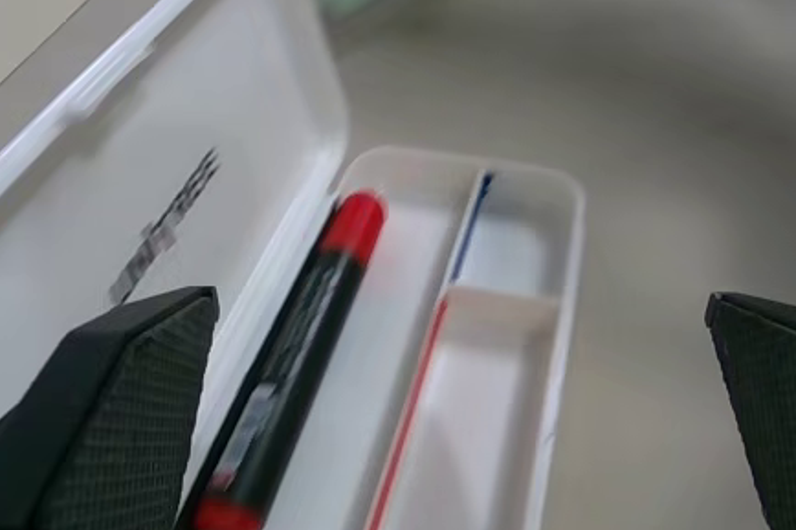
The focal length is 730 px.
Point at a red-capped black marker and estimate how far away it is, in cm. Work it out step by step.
Position in the image: (281, 384)
Edge pixels: (260, 354), (320, 377)
Apparent span = sqrt((320 - 260)**2 + (377 - 354)**2) = 64 px
Real span ~ 1.8 cm
Distance = focal length * real span / apparent span = 730 * 1.8 / 64 = 20.5 cm
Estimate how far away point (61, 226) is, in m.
0.149
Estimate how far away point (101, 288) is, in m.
0.162
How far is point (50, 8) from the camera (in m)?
0.393
